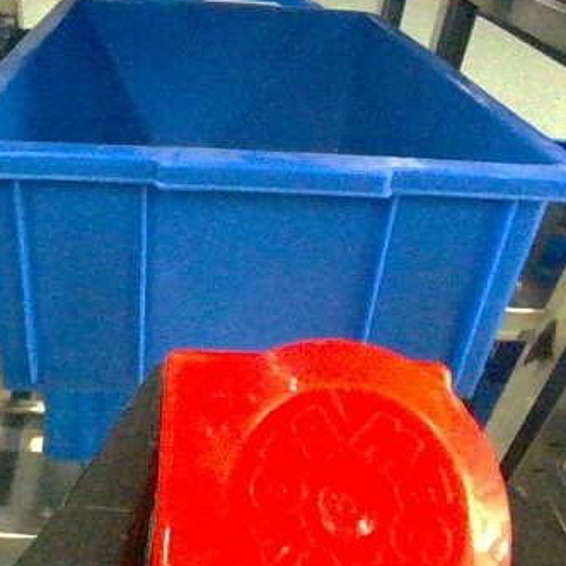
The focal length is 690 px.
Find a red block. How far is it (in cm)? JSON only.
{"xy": [331, 493], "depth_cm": 6.4}
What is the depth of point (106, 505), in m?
0.07
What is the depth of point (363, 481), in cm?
6.4
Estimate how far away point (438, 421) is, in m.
0.07
